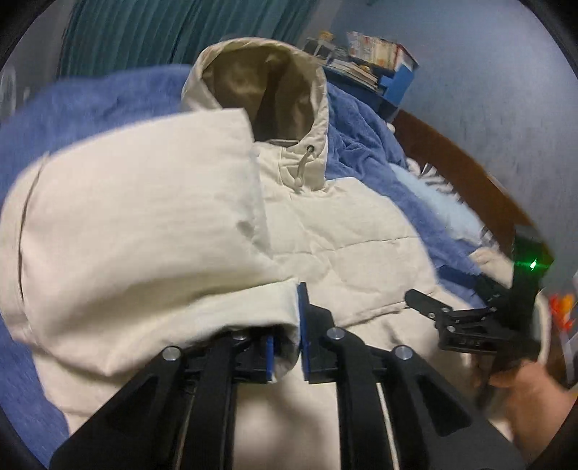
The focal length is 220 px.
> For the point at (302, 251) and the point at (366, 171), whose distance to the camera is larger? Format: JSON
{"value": "point at (366, 171)"}
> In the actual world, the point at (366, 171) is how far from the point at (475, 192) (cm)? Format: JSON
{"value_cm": 78.0}
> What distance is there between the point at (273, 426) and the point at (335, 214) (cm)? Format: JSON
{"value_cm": 25.1}
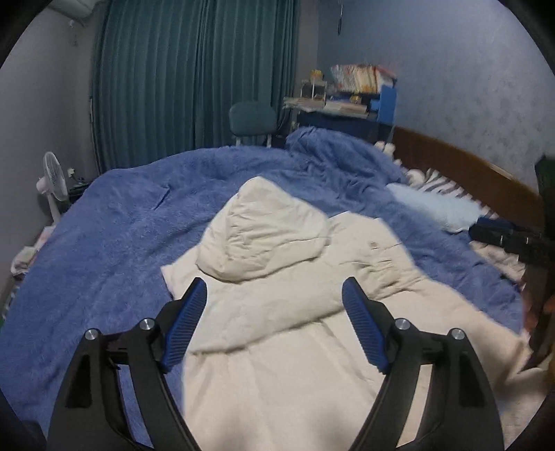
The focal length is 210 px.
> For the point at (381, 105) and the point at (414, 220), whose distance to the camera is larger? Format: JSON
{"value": "point at (381, 105)"}
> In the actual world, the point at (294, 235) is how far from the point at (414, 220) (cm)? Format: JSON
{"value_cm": 44.1}
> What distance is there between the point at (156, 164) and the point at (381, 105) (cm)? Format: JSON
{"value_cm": 149.8}
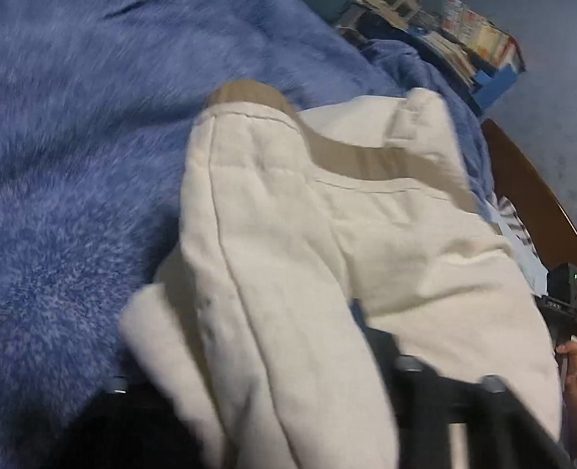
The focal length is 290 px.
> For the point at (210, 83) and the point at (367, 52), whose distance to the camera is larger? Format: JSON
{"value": "point at (367, 52)"}
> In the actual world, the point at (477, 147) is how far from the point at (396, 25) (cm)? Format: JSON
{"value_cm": 84.3}
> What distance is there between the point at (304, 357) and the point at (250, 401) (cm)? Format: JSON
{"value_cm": 1.7}
